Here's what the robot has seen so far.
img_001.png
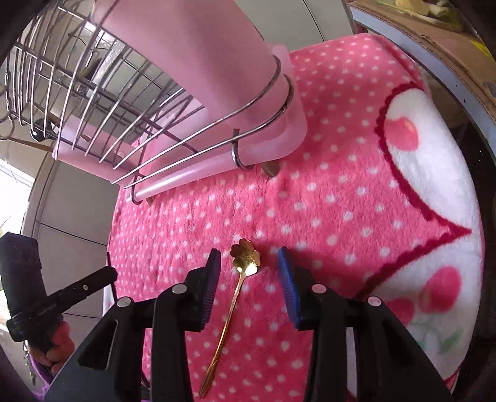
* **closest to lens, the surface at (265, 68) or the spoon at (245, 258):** the surface at (265, 68)
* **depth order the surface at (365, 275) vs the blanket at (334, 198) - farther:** the blanket at (334, 198)
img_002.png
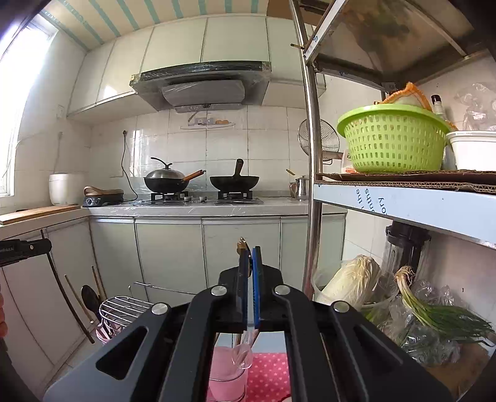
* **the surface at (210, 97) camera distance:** 1256 mm
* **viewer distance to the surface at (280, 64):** 998 mm
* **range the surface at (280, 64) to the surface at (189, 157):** 979 mm
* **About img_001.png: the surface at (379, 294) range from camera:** 82 mm
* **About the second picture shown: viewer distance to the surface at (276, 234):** 954 mm
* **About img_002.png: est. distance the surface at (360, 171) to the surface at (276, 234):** 724 mm
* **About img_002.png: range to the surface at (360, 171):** 261 mm
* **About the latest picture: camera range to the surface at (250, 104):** 1414 mm
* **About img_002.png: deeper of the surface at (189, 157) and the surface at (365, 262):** the surface at (189, 157)
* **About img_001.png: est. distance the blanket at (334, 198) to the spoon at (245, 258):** 76 mm
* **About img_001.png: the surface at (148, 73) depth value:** 663 mm
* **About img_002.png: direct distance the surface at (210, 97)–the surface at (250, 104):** 342 mm
